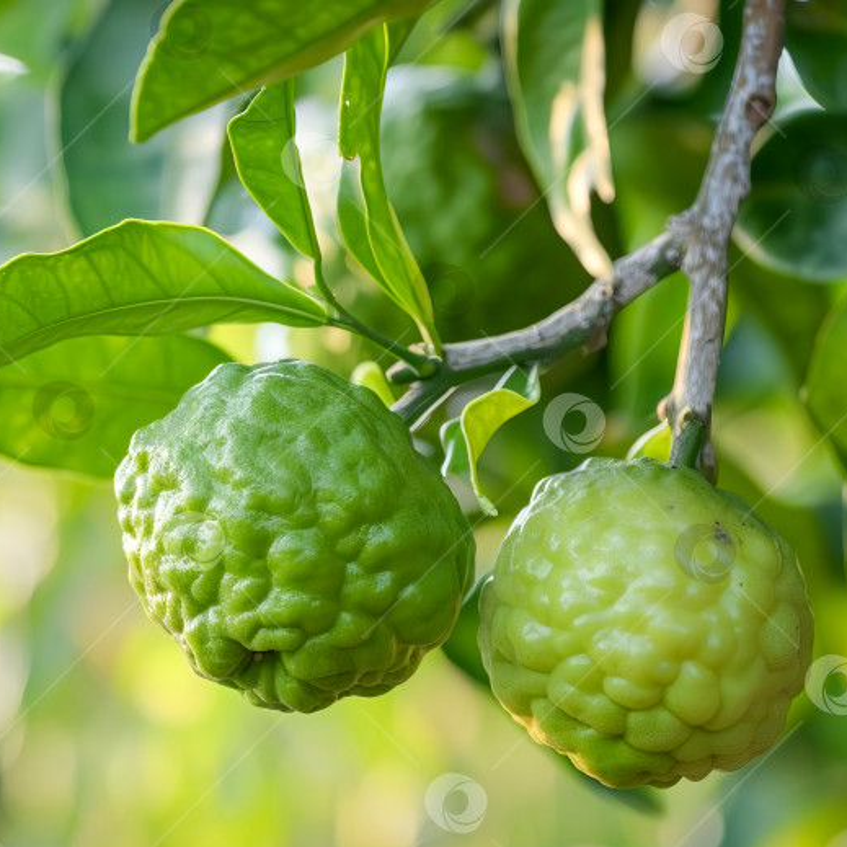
Can you estimate how wide the green bumpy fruit near x=291, y=537 actually is? (Unit: centimeters) No need to be exact. Answer in JSON. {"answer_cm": 5}
How far is the green bumpy fruit near x=291, y=537 from the large green leaf near x=105, y=302? (Unit: centimeters) No need to be exact. Answer in JSON. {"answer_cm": 5}
how far away is the green bumpy fruit near x=291, y=537 from the camera in this shot
(Unit: centimeters) No need to be exact. Answer in JSON. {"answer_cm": 27}
